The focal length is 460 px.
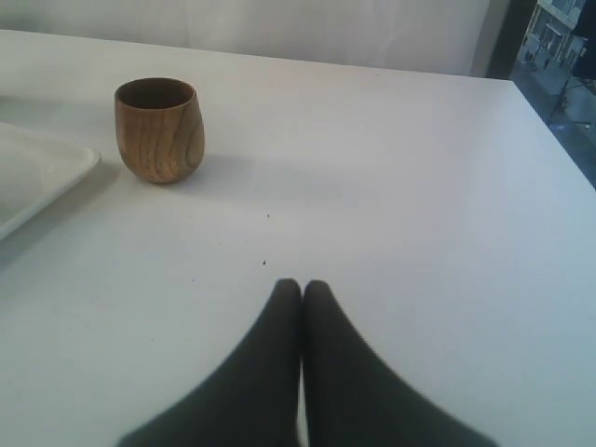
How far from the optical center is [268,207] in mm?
416

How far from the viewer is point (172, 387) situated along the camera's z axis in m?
0.27

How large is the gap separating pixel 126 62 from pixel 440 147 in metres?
0.47

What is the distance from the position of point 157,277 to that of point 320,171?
20.5cm

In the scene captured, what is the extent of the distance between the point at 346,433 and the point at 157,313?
0.905ft

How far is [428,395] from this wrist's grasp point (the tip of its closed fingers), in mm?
191

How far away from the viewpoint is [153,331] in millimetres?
298

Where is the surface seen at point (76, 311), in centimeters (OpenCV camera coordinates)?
(-14.6, 7.2, 30.7)

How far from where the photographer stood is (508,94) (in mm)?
688

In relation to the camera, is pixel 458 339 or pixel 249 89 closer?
pixel 458 339

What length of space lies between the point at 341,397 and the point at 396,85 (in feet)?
2.21

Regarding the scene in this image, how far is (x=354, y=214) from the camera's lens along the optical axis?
41.6 centimetres

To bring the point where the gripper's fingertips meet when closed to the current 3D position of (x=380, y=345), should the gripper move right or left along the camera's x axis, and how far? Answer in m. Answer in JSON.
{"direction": "right", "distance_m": 0.053}

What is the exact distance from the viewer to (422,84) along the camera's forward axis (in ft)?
2.30

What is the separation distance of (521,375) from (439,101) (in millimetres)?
446

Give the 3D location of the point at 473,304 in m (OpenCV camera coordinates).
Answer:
(0.129, 0.074, 0.336)

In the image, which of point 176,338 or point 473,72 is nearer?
point 176,338

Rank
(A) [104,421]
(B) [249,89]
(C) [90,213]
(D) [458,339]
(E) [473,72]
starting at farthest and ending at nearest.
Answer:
1. (E) [473,72]
2. (B) [249,89]
3. (C) [90,213]
4. (D) [458,339]
5. (A) [104,421]

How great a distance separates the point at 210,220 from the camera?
395mm

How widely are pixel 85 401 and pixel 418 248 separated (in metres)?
0.26

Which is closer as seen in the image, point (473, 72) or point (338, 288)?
point (338, 288)

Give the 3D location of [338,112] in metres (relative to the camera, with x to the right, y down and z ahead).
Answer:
(0.054, -0.118, 0.596)

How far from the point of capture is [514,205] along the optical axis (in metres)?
0.45

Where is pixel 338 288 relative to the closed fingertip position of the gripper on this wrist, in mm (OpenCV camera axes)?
(29, 30, 221)

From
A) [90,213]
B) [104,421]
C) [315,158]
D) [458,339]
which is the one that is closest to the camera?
[104,421]

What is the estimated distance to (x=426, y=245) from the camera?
38.8cm

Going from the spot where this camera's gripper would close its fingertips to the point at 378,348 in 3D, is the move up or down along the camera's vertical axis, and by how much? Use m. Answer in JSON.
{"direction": "down", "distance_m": 0.061}
